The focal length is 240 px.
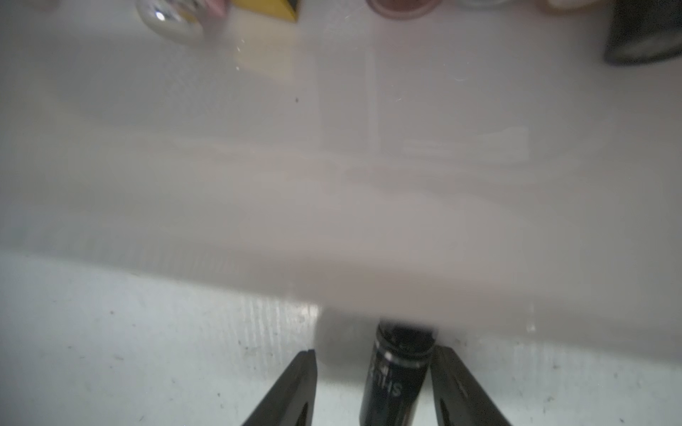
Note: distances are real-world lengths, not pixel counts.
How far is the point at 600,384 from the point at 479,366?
4.6 cm

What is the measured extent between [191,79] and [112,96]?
34 millimetres

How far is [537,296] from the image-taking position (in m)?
0.089

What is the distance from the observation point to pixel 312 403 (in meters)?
0.089

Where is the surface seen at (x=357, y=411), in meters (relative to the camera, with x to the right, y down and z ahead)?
(0.000, 0.079, 0.106)

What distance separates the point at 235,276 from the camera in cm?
10.2

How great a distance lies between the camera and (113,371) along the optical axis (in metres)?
0.118

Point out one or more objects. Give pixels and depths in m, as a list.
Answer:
- lipstick [395,383]: 0.085 m

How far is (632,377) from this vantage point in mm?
90

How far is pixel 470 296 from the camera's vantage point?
0.300ft

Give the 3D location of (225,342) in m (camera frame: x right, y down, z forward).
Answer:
(-0.061, 0.051, 0.108)

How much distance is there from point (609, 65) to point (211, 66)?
0.424 ft

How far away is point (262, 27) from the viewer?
3.21 inches

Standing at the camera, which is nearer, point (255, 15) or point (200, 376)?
point (255, 15)

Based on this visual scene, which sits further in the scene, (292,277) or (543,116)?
(292,277)

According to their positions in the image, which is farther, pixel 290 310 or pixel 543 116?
pixel 290 310

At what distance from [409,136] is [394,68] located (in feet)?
0.070

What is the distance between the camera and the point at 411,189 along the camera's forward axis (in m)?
0.086
